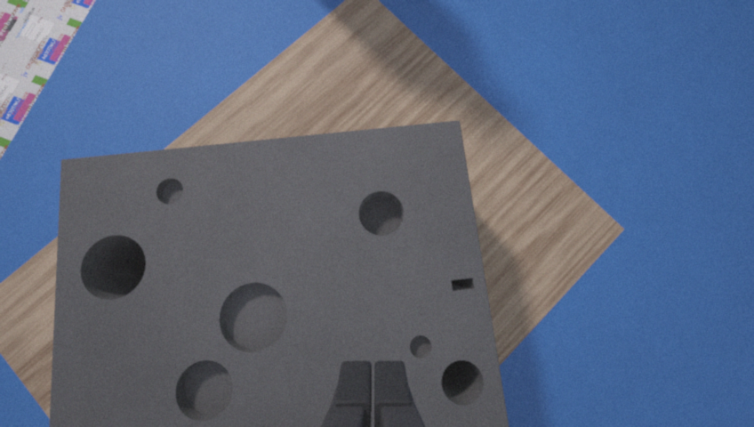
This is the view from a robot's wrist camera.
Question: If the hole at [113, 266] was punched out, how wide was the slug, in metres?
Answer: 0.029

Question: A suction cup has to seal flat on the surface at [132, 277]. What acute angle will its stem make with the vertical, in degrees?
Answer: 90

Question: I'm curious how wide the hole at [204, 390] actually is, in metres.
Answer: 0.024

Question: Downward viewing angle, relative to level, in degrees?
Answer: 80

